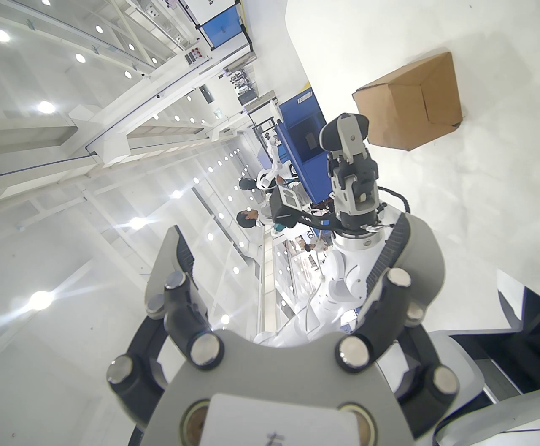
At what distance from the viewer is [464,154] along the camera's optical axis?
0.253m

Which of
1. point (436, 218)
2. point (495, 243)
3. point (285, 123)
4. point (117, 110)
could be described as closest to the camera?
point (495, 243)

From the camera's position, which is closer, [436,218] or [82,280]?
[436,218]

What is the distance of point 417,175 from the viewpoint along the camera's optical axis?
0.372 meters

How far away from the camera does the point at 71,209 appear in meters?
3.330

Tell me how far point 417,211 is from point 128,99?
5.370m

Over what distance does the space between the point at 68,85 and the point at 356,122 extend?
17.384 ft

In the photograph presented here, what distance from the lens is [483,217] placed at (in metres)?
0.271

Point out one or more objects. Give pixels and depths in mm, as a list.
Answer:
- brown carton (404,106): 225 mm

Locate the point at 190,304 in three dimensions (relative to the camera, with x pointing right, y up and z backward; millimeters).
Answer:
(-34, -35, -76)

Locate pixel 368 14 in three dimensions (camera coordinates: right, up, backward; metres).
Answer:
(0.132, 0.293, -0.281)

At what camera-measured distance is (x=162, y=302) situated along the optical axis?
0.078 metres

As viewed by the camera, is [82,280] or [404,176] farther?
[82,280]

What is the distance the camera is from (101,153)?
3816 mm

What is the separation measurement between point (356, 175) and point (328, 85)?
43.8cm

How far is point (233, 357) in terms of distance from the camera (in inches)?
2.26

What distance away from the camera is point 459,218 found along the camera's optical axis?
12.54 inches

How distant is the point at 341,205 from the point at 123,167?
5.777 metres
